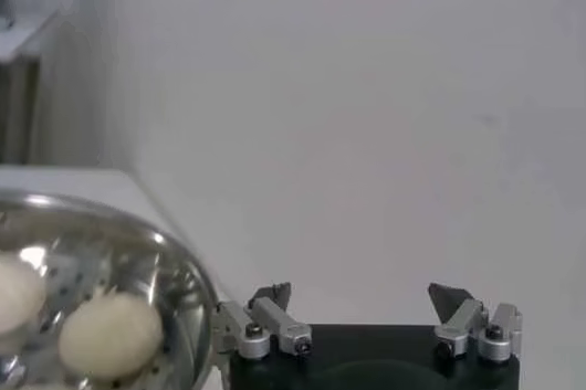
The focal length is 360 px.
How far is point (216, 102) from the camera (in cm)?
67.6
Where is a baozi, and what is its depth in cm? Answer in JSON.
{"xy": [112, 333], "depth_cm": 31.6}
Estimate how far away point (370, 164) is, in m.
0.46
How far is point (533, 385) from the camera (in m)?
0.35
